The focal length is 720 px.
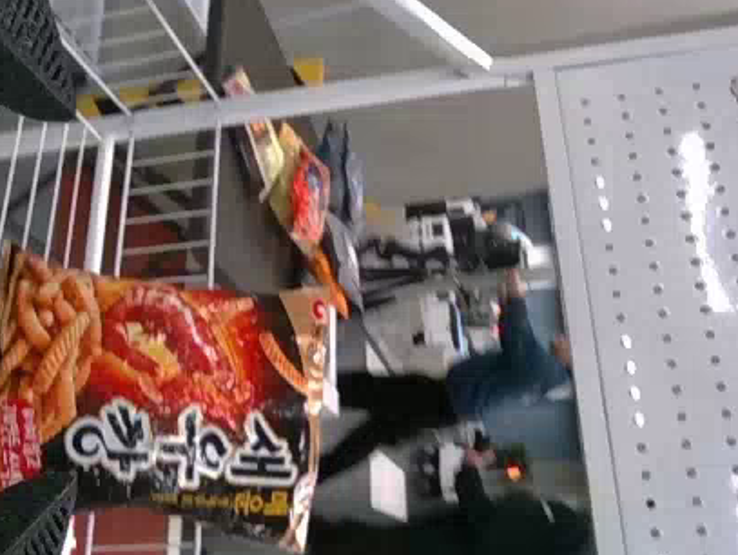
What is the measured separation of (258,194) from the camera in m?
1.448

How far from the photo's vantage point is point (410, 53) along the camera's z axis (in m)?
2.010

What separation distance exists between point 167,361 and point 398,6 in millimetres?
267

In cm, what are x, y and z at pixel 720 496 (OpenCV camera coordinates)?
(19.9, 12.4, 40.1)

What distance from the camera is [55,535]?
139mm

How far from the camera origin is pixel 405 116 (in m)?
2.187

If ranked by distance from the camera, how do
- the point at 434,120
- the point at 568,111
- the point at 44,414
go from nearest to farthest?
the point at 44,414, the point at 568,111, the point at 434,120

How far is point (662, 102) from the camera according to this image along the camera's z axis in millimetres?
496

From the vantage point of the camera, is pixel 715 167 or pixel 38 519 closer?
pixel 38 519

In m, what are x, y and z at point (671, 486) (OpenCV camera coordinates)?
(0.173, 0.121, 0.407)

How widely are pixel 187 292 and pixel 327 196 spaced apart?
4.045ft

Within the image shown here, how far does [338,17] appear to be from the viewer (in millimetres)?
2016

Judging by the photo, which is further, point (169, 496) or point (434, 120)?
point (434, 120)

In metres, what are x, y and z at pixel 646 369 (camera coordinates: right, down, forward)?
(0.168, 0.056, 0.434)

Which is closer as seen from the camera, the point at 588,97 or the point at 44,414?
the point at 44,414

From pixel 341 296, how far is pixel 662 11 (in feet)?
3.814

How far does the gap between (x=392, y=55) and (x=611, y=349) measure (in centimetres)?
172.2

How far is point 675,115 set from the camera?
0.491 metres

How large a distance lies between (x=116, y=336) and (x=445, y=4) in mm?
1873

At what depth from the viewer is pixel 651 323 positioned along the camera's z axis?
1.454 ft

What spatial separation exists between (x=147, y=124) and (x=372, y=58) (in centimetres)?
155.8

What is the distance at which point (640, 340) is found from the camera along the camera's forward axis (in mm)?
441

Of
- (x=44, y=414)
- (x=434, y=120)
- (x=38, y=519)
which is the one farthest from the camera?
(x=434, y=120)
